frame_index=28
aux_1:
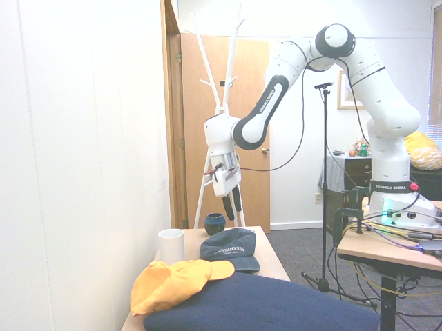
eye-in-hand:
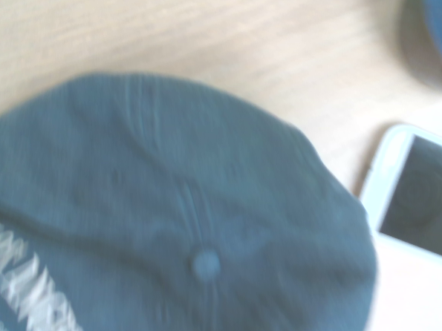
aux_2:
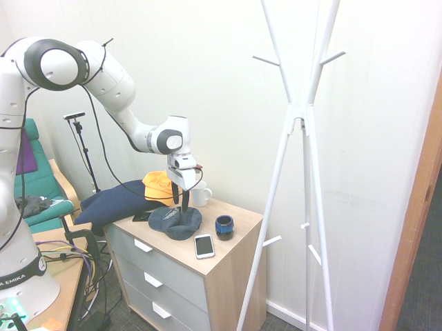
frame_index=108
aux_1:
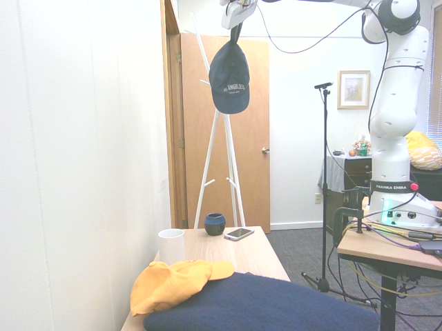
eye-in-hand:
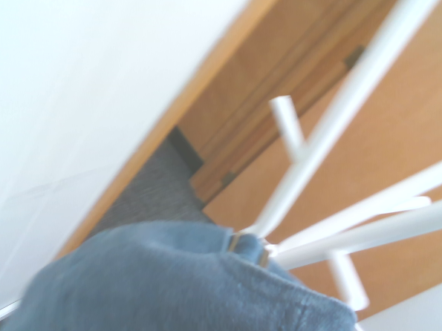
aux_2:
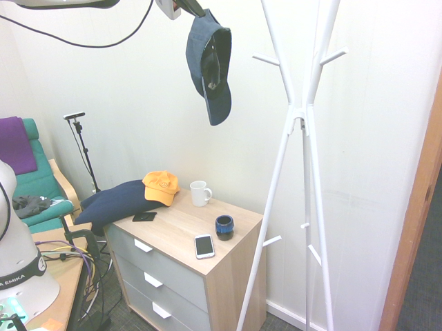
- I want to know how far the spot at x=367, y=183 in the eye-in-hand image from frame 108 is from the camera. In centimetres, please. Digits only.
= 198.4
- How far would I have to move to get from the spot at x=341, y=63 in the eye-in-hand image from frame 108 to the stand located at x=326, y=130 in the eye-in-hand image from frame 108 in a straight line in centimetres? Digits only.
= 157.7
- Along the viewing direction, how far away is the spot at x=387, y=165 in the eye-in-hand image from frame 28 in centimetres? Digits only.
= 25.3
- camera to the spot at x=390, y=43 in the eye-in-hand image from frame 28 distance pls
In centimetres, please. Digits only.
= 25.3
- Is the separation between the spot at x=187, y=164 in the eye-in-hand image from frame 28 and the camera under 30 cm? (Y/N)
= Y.
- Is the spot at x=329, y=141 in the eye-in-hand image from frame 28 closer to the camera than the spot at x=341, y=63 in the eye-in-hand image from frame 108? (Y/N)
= Y.
